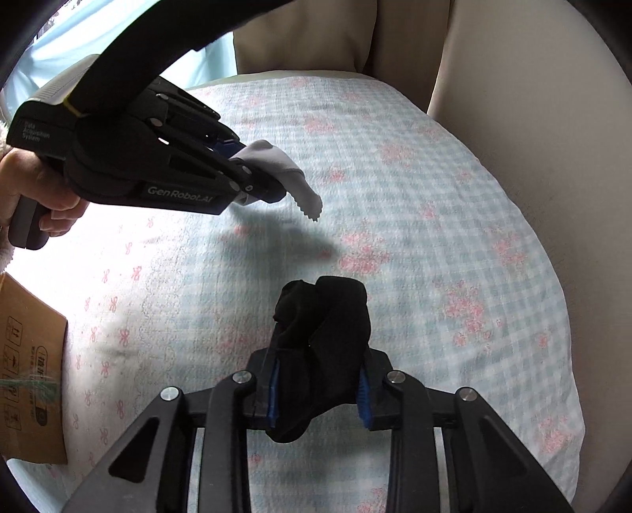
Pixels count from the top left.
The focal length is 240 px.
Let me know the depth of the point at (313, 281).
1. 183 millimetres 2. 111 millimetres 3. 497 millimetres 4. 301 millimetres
1
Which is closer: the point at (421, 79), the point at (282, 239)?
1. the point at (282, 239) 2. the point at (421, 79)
1
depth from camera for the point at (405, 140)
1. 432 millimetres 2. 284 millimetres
2
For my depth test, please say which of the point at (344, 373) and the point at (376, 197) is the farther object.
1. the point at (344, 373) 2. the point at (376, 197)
2
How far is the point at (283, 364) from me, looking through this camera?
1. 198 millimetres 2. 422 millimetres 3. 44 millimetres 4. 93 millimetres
4
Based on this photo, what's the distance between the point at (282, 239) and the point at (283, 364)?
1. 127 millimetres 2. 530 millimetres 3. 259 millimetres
1
